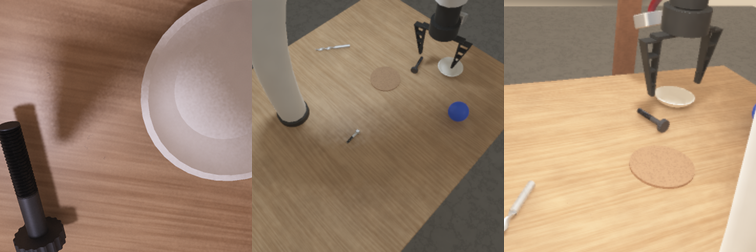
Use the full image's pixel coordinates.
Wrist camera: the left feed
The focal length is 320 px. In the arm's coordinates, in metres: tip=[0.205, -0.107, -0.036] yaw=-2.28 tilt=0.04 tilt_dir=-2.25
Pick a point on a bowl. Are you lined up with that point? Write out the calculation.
Bowl: pixel (238, 87)
Going straight down, the gripper lands at: (137, 161)
Error right in the picture ≈ 0.044 m
Error up in the picture ≈ 0.039 m
Picture right, in the arm's axes = (cos(yaw), sin(yaw)) = (cos(-2.28), sin(-2.28)) = (-0.651, -0.759)
Picture up, in the arm's axes = (-sin(yaw), cos(yaw)) = (0.759, -0.651)
Move = error right × picture right + error up × picture up = 0.044 × (-0.651, -0.759) + 0.039 × (0.759, -0.651) = (0.001, -0.059) m
Goal = tip + move = (0.205, -0.107) + (0.001, -0.059) = (0.206, -0.166) m
Distance to move = √(0.001² + (-0.059)²) = 0.059 m
Lined up (within 0.02 m)? 0.059 ≥ 0.02, so no
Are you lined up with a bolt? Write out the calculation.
Bolt: pixel (28, 196)
Going straight down, the gripper lands at: (137, 161)
Error right in the picture ≈ -0.050 m
Error up in the picture ≈ -0.008 m
Picture right, in the arm's axes = (cos(yaw), sin(yaw)) = (cos(-2.28), sin(-2.28)) = (-0.651, -0.759)
Picture up, in the arm's axes = (-sin(yaw), cos(yaw)) = (0.759, -0.651)
Move = error right × picture right + error up × picture up = -0.050 × (-0.651, -0.759) + (-0.008) × (0.759, -0.651) = (0.026, 0.043) m
Goal = tip + move = (0.205, -0.107) + (0.026, 0.043) = (0.231, -0.064) m
Distance to move = √(0.026² + 0.043²) = 0.050 m
Lined up (within 0.02 m)? 0.050 ≥ 0.02, so no
